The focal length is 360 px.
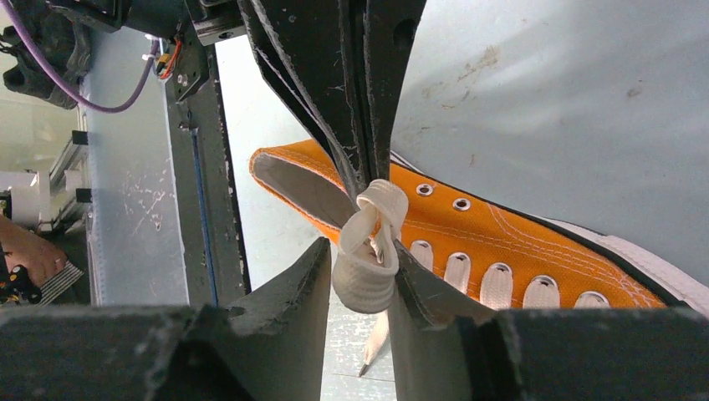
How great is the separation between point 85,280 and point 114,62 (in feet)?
1.649

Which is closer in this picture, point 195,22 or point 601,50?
point 195,22

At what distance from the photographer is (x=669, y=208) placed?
5.81 inches

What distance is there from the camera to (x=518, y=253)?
14.8 centimetres

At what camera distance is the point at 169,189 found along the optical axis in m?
0.464

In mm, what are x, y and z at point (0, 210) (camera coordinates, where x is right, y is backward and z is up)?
(-830, -828, -23)

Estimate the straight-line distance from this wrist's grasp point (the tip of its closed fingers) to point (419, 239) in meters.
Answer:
0.034

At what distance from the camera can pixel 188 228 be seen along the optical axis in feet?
1.404

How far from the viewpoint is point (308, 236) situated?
0.294 meters

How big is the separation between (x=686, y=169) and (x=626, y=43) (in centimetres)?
5.9

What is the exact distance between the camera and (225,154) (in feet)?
1.237

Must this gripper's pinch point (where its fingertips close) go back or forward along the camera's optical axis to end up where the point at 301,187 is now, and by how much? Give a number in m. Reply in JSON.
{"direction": "forward", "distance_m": 0.059}

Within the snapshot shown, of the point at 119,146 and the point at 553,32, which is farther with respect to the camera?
the point at 119,146

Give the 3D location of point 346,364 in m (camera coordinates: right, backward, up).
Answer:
(-0.008, -0.267, -0.122)

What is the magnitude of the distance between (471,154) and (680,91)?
0.299 feet

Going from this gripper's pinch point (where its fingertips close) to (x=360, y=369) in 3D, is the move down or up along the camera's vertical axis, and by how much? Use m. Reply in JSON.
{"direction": "down", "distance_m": 0.104}

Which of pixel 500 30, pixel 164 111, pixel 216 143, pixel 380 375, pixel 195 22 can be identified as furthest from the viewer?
pixel 164 111

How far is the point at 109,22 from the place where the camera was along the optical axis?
36.9cm

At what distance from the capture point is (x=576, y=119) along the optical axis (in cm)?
16.9

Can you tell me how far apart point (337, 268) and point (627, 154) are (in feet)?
0.460

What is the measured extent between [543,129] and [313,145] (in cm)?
12.3

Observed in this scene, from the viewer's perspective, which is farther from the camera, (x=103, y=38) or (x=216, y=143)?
(x=103, y=38)

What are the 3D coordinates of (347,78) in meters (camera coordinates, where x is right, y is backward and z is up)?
(-0.003, -0.106, 0.036)

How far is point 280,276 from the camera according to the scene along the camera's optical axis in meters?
0.102

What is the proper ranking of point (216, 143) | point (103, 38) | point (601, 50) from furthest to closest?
1. point (103, 38)
2. point (216, 143)
3. point (601, 50)

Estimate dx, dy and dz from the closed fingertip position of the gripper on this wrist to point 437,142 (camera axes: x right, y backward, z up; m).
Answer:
(0.049, -0.068, 0.053)
